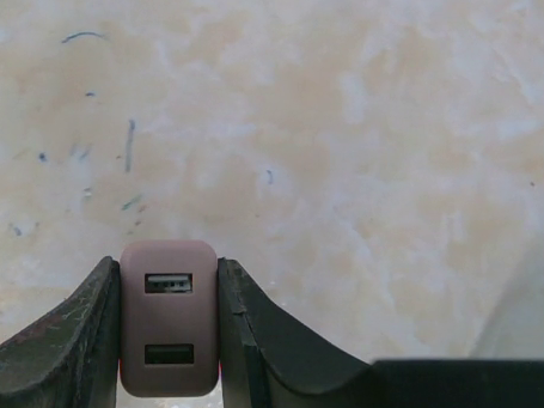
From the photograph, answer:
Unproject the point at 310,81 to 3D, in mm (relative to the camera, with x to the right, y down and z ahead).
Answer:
(17, -59, 254)

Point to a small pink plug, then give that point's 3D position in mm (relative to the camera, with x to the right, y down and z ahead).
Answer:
(169, 317), at (-26, 29, 129)

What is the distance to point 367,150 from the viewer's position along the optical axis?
0.259 m

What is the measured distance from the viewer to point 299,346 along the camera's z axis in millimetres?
84

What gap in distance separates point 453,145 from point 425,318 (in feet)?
0.283

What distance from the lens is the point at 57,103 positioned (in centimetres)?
22.0

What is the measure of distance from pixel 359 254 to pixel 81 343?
0.610 feet

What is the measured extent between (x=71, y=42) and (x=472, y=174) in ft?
0.670

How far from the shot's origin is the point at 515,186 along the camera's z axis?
0.917 ft

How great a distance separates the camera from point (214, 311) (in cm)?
13.2

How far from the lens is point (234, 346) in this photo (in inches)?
3.62

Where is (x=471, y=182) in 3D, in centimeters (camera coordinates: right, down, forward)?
(9.7, -1.1, 27.3)

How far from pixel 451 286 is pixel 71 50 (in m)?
0.212

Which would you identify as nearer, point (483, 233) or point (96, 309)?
point (96, 309)

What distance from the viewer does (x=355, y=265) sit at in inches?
9.96

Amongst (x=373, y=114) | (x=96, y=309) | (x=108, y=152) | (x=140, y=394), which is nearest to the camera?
(x=96, y=309)

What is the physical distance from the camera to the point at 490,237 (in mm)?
273
